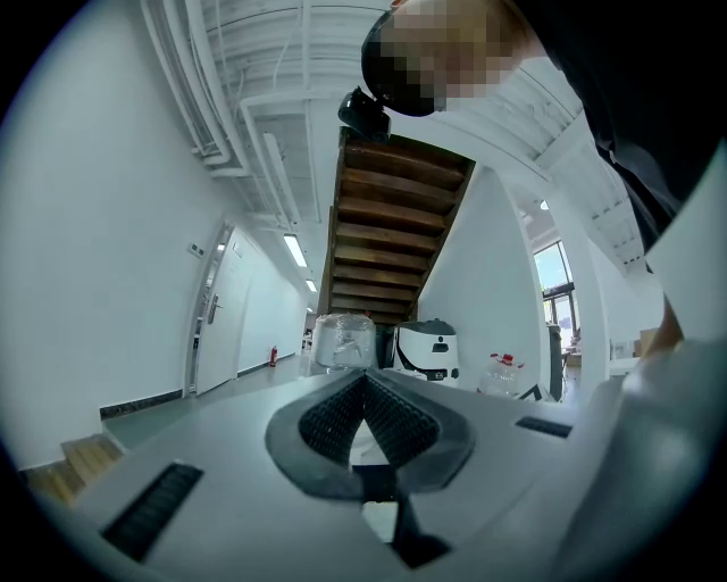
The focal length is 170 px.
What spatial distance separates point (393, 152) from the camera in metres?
1.26

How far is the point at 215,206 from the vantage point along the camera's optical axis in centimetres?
140.3

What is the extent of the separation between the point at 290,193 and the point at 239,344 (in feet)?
7.31

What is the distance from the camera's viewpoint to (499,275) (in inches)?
44.36

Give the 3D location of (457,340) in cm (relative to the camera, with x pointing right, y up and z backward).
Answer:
(89.5, -50.8, -150.0)

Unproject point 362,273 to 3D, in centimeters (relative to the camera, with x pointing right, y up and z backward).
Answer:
(-1.9, 18.2, -212.6)

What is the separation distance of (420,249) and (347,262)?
905 millimetres

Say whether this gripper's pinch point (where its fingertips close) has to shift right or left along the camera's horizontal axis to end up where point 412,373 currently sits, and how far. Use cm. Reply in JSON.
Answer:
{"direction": "right", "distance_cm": 30.1}

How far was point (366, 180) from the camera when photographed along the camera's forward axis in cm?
140.7

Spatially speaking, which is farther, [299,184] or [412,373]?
[299,184]

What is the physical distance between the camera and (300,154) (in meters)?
1.43

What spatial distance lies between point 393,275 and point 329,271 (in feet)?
2.64

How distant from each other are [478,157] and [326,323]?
1906 millimetres

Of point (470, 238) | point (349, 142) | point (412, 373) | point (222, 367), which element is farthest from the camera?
point (222, 367)

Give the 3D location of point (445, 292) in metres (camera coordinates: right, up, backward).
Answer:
(0.915, -0.054, -1.821)

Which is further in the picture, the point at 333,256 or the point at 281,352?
the point at 281,352

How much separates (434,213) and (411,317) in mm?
1502

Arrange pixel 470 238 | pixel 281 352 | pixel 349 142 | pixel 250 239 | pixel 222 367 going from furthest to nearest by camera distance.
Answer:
pixel 281 352 > pixel 250 239 > pixel 222 367 > pixel 470 238 > pixel 349 142

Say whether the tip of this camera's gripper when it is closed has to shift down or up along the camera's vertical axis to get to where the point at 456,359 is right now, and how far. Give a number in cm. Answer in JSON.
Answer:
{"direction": "down", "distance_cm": 57.9}

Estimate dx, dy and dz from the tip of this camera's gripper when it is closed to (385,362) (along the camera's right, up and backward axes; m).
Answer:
(0.213, -0.721, -1.589)

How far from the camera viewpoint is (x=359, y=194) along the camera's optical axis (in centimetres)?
157.8

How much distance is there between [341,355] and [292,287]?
136.68 inches

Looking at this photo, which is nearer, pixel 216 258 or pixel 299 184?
pixel 216 258

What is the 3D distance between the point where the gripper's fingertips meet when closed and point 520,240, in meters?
1.44

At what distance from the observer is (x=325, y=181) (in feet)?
5.12

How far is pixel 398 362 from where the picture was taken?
4.658ft

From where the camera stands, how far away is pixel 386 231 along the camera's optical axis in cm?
181.0
